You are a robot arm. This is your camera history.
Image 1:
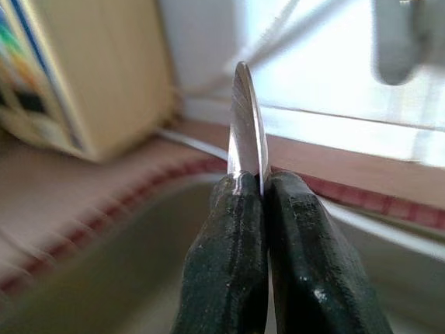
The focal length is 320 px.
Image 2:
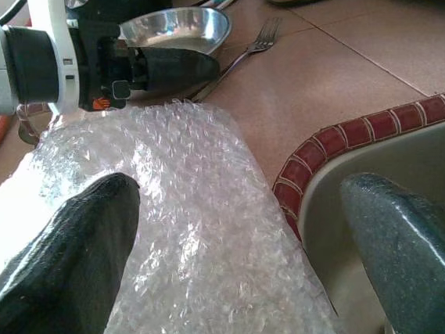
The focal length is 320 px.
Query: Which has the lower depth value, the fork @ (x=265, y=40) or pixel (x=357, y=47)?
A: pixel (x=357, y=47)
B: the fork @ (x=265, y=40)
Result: A: pixel (x=357, y=47)
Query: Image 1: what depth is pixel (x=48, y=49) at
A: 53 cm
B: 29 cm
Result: B: 29 cm
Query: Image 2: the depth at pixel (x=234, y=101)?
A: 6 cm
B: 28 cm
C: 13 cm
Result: B: 28 cm
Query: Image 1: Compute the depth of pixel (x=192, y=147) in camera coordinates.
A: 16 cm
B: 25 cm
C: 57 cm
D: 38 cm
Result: D: 38 cm
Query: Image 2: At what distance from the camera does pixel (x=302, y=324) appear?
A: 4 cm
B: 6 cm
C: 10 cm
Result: C: 10 cm
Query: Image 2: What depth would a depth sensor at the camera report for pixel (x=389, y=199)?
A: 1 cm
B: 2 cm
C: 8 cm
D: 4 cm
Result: C: 8 cm
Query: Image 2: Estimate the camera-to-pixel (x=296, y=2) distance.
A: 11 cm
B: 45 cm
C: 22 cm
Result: B: 45 cm
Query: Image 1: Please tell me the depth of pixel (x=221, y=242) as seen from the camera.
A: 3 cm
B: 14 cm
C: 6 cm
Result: C: 6 cm
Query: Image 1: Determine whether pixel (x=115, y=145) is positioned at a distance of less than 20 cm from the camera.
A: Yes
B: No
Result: B: No
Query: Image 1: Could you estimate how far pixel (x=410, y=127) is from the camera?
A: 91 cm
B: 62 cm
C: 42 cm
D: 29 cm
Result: D: 29 cm
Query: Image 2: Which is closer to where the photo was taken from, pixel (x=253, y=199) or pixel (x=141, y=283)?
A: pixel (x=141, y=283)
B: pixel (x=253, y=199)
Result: A: pixel (x=141, y=283)
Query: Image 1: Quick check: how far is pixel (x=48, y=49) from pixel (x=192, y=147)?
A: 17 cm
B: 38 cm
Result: A: 17 cm
